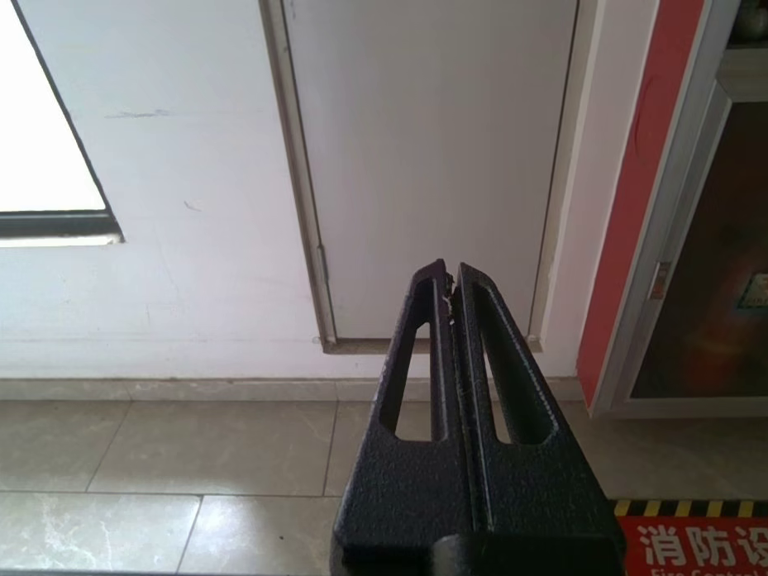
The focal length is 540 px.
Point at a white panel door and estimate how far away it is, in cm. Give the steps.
Location: (435, 149)
Edges: (309, 169), (551, 169)
Size in pixels = 551 − 309 = 242 px
Actual size ≈ 49.8 cm
Depth = focal length × actual size ÷ size in pixels = 540 × 49.8 ÷ 242 = 111.1 cm
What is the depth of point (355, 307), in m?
1.359
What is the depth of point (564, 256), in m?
1.202
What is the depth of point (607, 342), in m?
1.145
